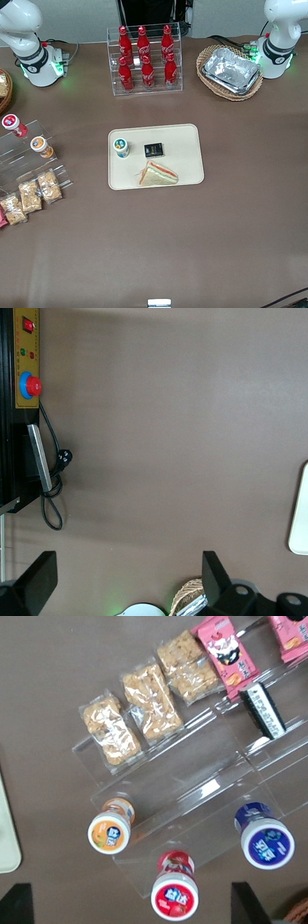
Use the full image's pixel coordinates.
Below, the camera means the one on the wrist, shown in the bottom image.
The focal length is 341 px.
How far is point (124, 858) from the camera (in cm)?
48.9
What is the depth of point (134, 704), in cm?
54.6
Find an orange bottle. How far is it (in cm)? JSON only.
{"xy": [110, 832], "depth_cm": 44.4}
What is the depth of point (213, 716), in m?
0.565
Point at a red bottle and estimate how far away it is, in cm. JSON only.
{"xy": [174, 897], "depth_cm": 39.3}
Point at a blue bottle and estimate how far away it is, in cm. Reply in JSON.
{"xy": [267, 842], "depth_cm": 37.1}
